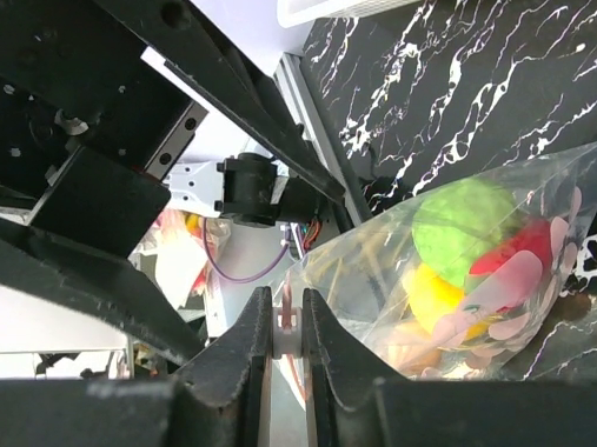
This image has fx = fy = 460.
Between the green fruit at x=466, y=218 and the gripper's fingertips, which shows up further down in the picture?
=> In the picture, the gripper's fingertips appear further down.
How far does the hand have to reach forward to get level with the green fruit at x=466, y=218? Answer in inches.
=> Around 4.7 inches forward.
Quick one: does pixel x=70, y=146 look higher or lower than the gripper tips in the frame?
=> Pixel x=70, y=146 is higher in the frame.
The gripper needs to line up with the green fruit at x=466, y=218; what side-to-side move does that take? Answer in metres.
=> Just about 0.115 metres to the right.
